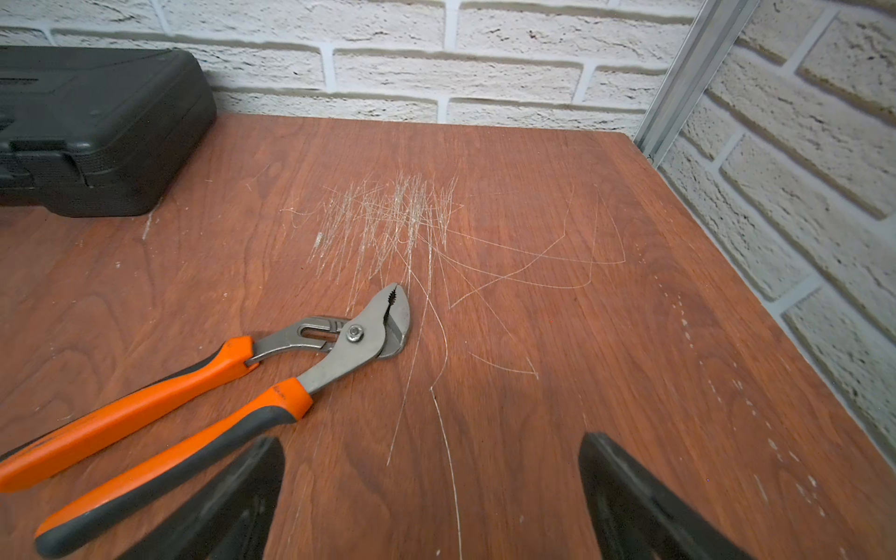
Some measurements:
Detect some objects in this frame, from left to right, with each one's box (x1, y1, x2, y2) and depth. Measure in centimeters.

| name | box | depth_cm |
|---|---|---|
| black plastic case | [0, 47, 216, 217] | 21.8 |
| orange pliers | [0, 284, 411, 557] | 18.7 |

